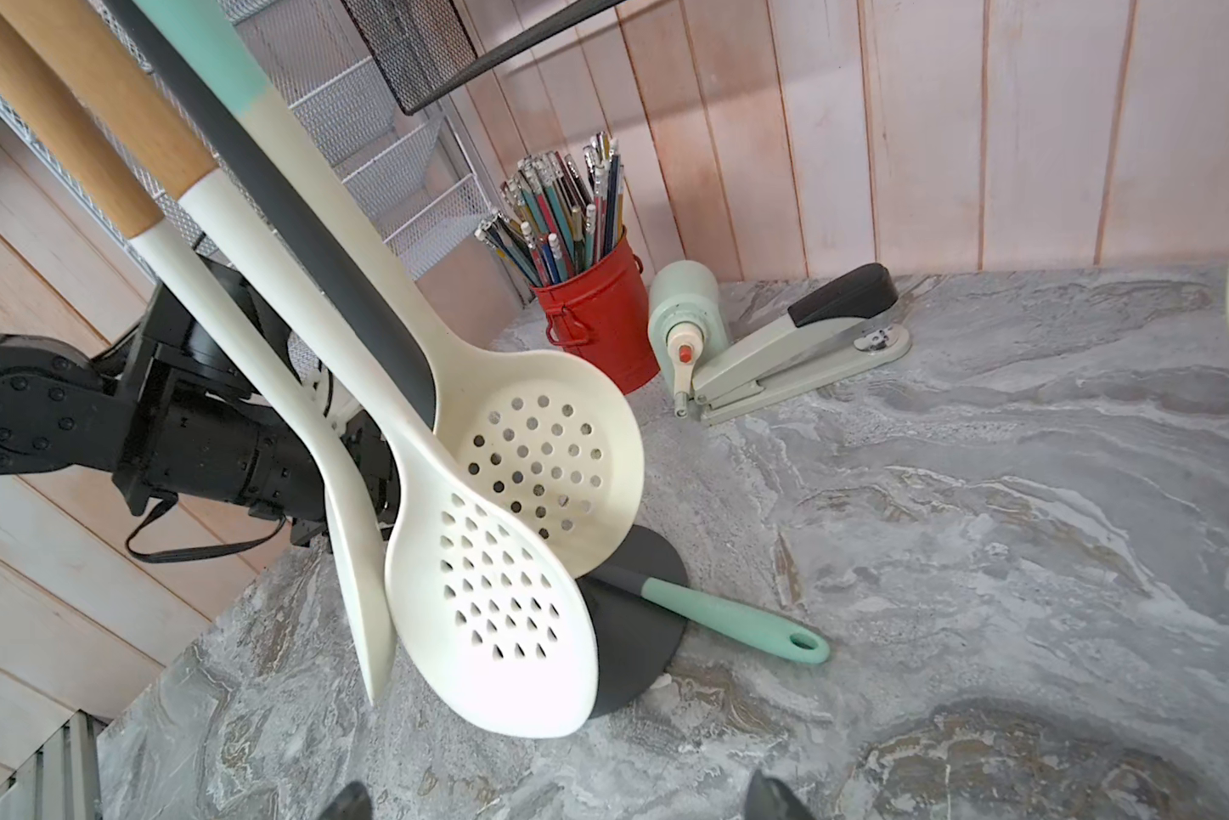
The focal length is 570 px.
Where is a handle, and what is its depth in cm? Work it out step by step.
Pixel: (132, 104)
Edge pixels: (78, 95), (126, 50)
Apparent size = √((126 - 78)² + (95 - 50)²) = 66 px
True size ≈ 1.8 cm
Distance from the camera = focal length × true size / apparent size = 570 × 1.8 / 66 = 15.5 cm
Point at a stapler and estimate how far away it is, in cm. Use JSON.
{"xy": [823, 341], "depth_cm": 40.3}
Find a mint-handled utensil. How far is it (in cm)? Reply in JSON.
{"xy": [766, 631], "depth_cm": 30.2}
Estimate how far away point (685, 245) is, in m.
0.638
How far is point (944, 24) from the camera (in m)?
0.382
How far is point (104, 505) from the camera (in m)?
0.598
